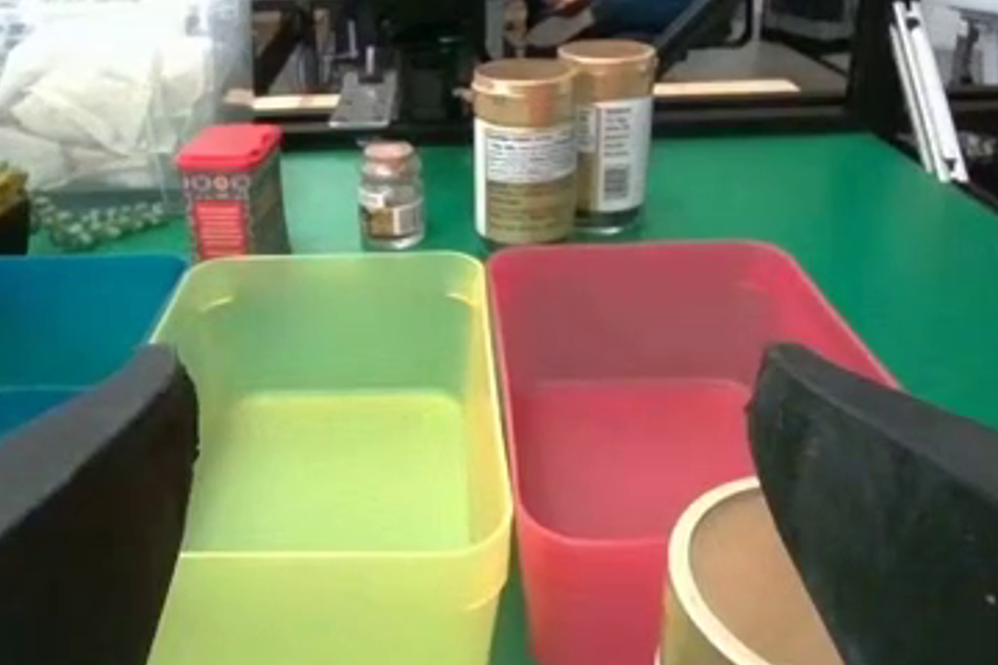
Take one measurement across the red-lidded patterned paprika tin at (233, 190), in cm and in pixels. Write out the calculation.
Actual size ~ 5.7 cm
Edges: (186, 195), (280, 187)
Size in pixels = sqrt((280 - 186)**2 + (195 - 187)**2) = 94 px
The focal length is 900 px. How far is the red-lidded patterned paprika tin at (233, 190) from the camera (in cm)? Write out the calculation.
Depth = focal length * actual size / size in pixels = 900 * 5.7 / 94 = 54.6 cm
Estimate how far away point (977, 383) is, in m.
0.439
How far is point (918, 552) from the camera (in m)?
0.076
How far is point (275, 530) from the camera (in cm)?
35.5
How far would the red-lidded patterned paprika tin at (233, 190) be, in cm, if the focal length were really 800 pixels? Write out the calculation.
Depth = focal length * actual size / size in pixels = 800 * 5.7 / 94 = 48.5 cm
